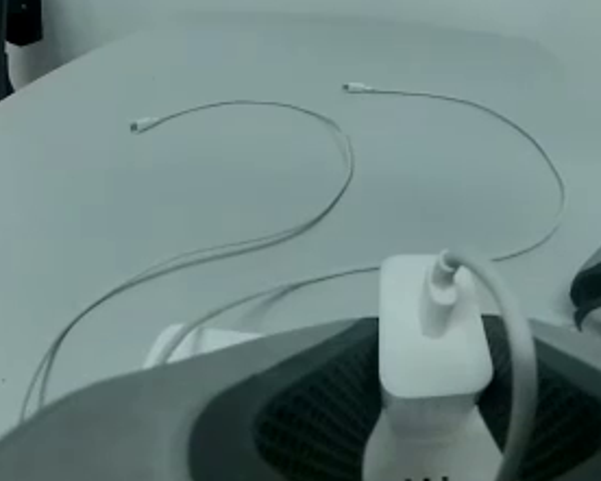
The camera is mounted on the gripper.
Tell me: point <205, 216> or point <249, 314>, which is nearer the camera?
point <249, 314>
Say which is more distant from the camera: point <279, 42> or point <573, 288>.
point <279, 42>
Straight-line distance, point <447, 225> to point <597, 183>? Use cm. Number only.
17.5
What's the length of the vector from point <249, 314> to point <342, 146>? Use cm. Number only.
18.0
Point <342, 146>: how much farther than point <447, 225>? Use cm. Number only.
8.4
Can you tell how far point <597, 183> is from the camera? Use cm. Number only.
22.1
